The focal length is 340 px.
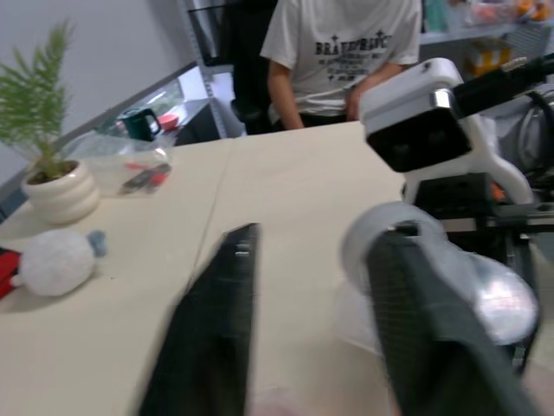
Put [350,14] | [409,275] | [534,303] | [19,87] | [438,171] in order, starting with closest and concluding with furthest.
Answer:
1. [409,275]
2. [534,303]
3. [438,171]
4. [19,87]
5. [350,14]

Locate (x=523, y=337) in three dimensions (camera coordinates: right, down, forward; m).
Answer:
(0.090, 0.045, 0.122)

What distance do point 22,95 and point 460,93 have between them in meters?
0.52

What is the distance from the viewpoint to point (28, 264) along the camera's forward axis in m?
0.37

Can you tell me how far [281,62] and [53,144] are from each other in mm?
732

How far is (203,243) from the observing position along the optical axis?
1.425 ft

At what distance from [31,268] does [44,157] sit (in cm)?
20.9

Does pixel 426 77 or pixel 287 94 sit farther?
pixel 287 94

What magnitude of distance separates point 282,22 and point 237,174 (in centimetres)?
66.3

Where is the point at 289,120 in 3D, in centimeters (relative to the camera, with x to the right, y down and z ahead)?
(4.1, -29.1, 107.3)

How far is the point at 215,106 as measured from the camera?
1465 mm

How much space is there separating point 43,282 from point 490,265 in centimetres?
41.8

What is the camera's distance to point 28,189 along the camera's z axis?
488 mm

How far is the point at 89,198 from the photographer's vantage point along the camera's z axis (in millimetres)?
533

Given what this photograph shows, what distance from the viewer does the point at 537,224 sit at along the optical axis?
148 millimetres

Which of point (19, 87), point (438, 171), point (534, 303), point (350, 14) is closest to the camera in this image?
point (534, 303)

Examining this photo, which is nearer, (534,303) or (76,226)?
(534,303)

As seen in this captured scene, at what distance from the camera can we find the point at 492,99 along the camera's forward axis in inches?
5.72

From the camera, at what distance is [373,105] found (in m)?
0.16

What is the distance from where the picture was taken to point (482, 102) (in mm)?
147

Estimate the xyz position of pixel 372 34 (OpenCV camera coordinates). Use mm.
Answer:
(285, -529, 999)

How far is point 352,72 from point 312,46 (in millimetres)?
148
